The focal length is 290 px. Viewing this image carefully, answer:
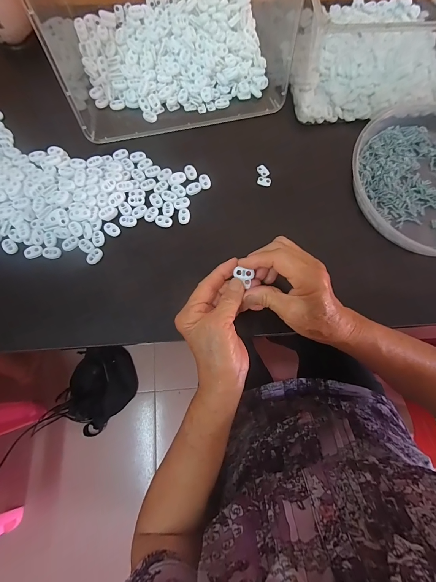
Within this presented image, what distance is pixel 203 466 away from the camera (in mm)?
297

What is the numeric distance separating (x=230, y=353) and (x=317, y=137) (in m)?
0.36

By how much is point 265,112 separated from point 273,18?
15.8 centimetres

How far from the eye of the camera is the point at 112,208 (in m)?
0.39

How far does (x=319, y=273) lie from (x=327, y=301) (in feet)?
0.10

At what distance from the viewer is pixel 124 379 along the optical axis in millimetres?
1046

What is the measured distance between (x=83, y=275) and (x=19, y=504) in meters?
1.09

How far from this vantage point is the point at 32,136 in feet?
1.56

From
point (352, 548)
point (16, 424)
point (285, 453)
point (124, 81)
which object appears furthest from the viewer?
point (16, 424)

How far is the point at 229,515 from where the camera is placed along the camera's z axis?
0.28m

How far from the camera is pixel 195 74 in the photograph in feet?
1.42

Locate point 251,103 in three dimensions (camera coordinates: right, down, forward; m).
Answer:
(0.053, -0.291, 0.446)

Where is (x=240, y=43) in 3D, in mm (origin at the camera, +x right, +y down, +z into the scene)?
(33, -367, 426)

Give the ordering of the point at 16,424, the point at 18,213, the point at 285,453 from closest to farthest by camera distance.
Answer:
1. the point at 285,453
2. the point at 18,213
3. the point at 16,424

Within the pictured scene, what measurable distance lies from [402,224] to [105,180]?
0.41 metres

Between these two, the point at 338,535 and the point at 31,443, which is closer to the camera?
the point at 338,535

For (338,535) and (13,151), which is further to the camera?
(13,151)

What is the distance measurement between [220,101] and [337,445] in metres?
0.50

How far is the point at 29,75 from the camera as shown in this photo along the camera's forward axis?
0.51 m

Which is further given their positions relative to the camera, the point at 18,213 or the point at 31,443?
the point at 31,443

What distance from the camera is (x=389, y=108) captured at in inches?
16.65

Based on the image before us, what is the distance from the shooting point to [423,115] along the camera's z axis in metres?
0.45

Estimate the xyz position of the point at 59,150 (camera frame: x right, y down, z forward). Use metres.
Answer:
(-0.223, -0.198, 0.405)
